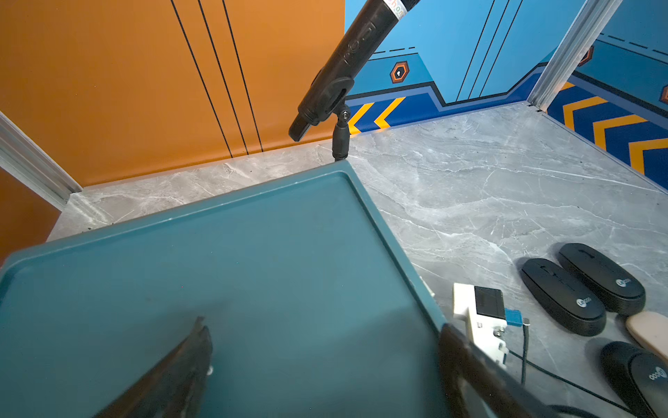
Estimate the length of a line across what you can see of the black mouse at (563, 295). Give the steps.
Actual span: about 5.8 cm
Edge pixels: (549, 313), (577, 279)
Span in the image = sqrt((577 - 549)^2 + (313 - 279)^2) = 44 px
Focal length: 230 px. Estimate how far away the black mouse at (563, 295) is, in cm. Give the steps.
Distance from the camera = focal length * actual span / span in the image = 230 * 5.8 / 44 = 30.3 cm
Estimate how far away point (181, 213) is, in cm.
14.2
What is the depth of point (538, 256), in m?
0.366
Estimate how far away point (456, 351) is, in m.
0.085
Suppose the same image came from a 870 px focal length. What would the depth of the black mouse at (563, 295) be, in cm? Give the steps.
Distance from the camera = focal length * actual span / span in the image = 870 * 5.8 / 44 = 114.7 cm
